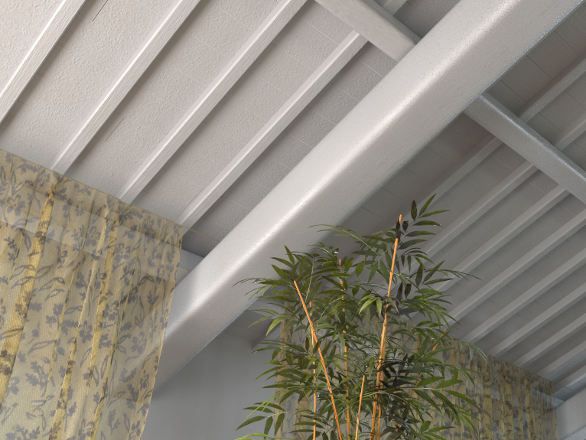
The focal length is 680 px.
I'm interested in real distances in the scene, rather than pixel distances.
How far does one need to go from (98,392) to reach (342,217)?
6.63m

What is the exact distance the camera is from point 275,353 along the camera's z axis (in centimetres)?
370

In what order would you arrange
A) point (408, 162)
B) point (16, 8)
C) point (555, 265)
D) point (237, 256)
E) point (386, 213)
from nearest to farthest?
point (16, 8), point (237, 256), point (408, 162), point (386, 213), point (555, 265)

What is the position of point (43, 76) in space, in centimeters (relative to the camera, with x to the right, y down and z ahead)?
(-126, -73, 347)

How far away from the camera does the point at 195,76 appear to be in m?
3.63

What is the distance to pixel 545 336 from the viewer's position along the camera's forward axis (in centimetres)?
629

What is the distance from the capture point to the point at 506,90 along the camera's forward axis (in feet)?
13.4

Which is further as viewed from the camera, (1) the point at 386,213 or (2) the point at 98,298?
(2) the point at 98,298

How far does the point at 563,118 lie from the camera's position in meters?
4.35

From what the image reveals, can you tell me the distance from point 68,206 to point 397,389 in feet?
27.2

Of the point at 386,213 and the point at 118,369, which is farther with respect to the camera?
the point at 118,369

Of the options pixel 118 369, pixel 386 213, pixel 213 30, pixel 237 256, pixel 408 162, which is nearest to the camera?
pixel 213 30

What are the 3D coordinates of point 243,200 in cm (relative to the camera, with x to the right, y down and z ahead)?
(-31, -12, 434)

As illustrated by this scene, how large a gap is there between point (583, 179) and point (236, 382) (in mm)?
2917

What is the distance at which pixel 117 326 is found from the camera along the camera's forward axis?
936 cm

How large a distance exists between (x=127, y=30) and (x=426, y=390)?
7843 mm

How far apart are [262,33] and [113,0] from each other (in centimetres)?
73

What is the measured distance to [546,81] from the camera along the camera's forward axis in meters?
4.10

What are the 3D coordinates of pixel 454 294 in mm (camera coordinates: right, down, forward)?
(1321, 605, 5519)

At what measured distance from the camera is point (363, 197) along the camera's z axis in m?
3.68

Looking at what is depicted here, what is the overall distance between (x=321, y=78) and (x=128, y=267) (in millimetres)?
6971

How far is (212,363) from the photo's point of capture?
5.15 m

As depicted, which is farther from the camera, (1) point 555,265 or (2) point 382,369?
(1) point 555,265
